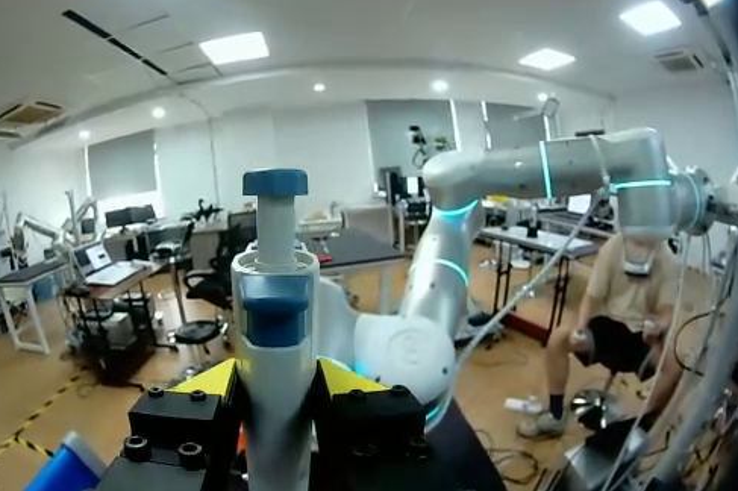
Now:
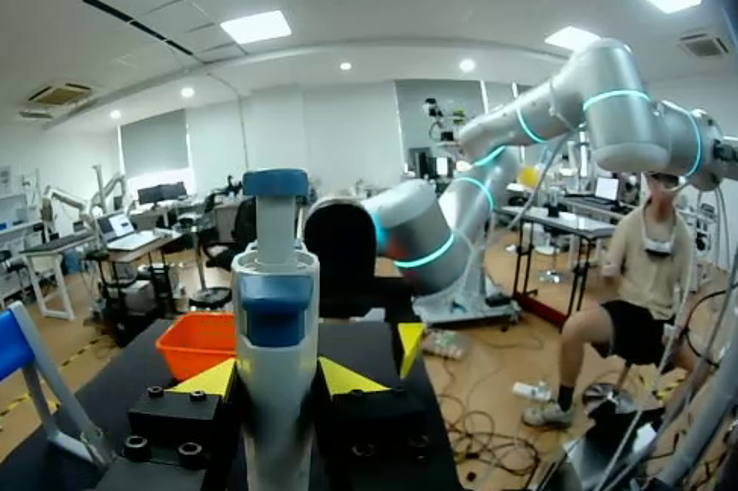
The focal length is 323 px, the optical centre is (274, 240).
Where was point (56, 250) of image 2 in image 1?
[29, 281]
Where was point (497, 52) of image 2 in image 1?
[471, 73]
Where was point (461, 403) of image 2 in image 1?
hidden
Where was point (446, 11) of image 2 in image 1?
[425, 35]
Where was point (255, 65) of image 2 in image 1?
[228, 86]
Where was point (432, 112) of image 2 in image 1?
[416, 140]
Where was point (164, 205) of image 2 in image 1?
[132, 228]
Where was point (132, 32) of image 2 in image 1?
[109, 50]
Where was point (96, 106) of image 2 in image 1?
[65, 126]
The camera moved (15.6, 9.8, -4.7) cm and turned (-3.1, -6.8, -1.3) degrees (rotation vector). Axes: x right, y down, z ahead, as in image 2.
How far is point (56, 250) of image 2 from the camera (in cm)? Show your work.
In image 1: (29, 281)
Lens distortion: too large to triangulate
Depth by eye ≈ 255.8 cm
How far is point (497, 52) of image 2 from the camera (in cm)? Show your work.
In image 1: (471, 73)
Lens distortion: too large to triangulate
Depth by eye ≈ 280.7 cm
